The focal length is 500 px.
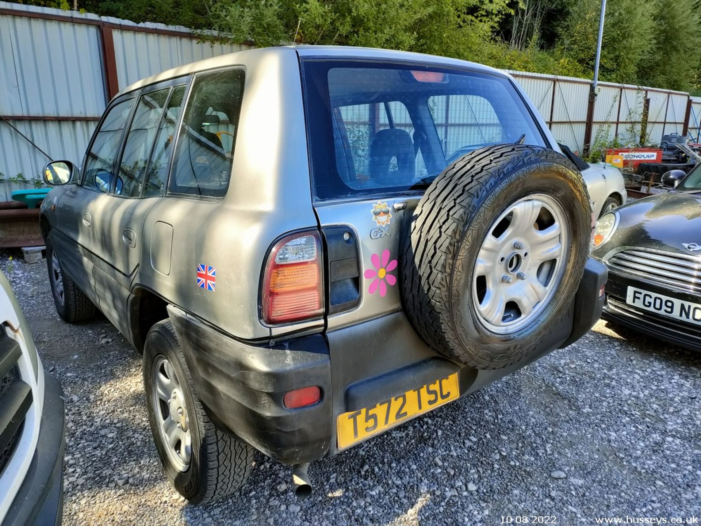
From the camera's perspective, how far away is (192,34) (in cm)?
782

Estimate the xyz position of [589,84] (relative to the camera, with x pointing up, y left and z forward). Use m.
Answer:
(5.40, -7.21, 15.07)

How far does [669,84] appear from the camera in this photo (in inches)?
973

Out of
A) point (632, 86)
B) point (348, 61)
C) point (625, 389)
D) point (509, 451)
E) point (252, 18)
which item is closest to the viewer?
point (348, 61)

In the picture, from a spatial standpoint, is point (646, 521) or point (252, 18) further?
point (252, 18)

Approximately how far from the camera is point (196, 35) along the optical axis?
7.85 metres

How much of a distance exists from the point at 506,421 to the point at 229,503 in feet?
4.87

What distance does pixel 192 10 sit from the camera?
8.19 metres

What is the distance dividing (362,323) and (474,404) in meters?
1.41

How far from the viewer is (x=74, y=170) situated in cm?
352

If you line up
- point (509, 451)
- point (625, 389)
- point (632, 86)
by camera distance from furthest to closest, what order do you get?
point (632, 86) > point (625, 389) > point (509, 451)

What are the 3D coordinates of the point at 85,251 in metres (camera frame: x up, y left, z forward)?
(0.07, 1.62, 3.05)

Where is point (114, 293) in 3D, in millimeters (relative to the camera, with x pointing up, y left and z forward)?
(-159, 1229, 2602)

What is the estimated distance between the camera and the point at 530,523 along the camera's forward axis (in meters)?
2.01

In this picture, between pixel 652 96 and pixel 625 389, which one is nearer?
pixel 625 389

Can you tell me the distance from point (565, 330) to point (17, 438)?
223 centimetres

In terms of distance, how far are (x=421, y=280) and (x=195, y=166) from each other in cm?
106

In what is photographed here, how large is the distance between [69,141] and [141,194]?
19.0 feet

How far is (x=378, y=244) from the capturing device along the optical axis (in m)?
1.77

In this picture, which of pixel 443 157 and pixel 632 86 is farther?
pixel 632 86

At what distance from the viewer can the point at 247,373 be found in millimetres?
1615

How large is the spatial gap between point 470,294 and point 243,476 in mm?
1191

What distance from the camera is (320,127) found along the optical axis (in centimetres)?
177
